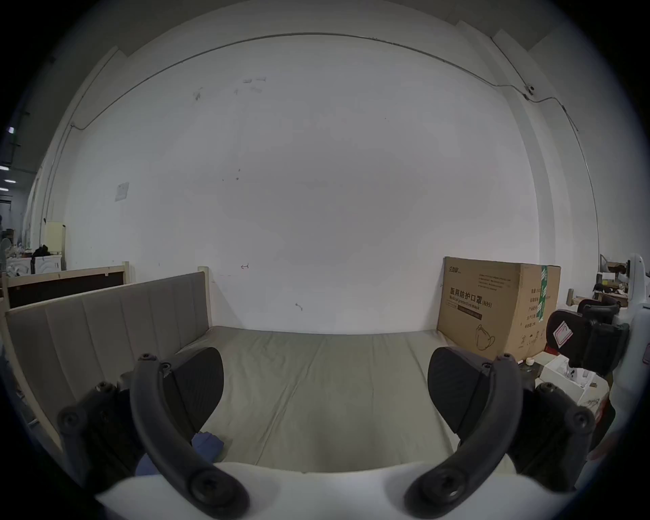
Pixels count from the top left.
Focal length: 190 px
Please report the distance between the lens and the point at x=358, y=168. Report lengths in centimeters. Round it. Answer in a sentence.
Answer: The point at x=358, y=168 is at a depth of 109 cm.
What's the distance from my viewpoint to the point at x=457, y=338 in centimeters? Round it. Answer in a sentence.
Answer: Measured from the camera, the point at x=457, y=338 is 91 cm away.
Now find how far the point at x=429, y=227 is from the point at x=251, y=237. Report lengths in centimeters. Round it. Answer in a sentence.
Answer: The straight-line distance between the point at x=251, y=237 and the point at x=429, y=227 is 111 cm.
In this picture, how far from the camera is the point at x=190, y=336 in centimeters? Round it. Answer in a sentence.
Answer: The camera is separated from the point at x=190, y=336 by 82 cm.
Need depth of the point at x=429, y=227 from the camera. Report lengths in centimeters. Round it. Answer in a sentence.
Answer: Along the camera's viewing axis, the point at x=429, y=227 is 111 cm out.
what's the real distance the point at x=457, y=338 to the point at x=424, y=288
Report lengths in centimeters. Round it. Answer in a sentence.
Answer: The point at x=424, y=288 lies at a distance from the point at x=457, y=338 of about 39 cm.
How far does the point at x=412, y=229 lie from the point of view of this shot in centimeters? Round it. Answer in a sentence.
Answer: The scene depth at the point at x=412, y=229 is 111 cm.
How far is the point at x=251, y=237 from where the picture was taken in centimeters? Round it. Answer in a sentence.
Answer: From where the picture was taken, the point at x=251, y=237 is about 110 cm away.
